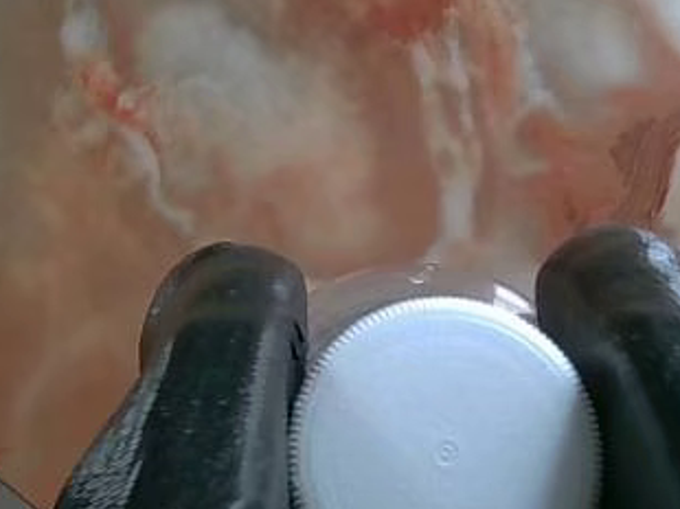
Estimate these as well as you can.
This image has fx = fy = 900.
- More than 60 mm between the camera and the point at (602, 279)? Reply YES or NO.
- YES
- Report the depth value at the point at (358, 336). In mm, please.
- Around 80 mm
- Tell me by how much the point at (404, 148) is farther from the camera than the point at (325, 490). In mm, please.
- Around 152 mm
